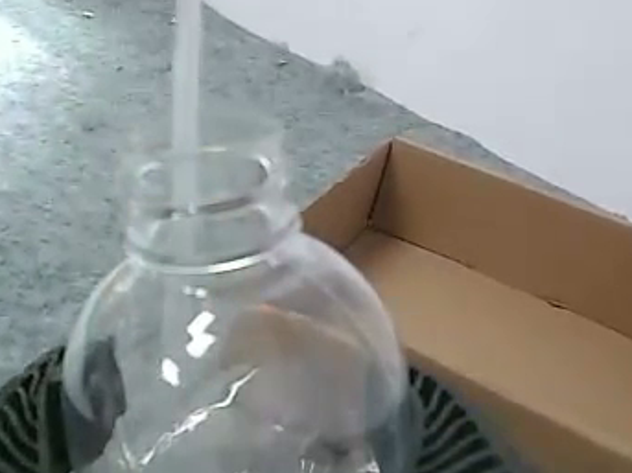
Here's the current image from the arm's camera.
Distance of point (581, 168) from the lens, in centimeters? Digits only.
56.3

Which of these is closer to the viewer: point (561, 267) or point (63, 416)?
point (63, 416)

Is point (153, 109) more distant from the camera than 80 centimeters?
no

What is the depth value of point (190, 363), in centimeters? Digits only.
11.4

Point (345, 374) closer than point (393, 34)?
yes

Q: distance between point (581, 168) and point (393, 34), in centimeters? Digits only.
16.9

Distance between point (561, 267) and point (345, 374) please
In centimeters, please. Digits only.
32.3

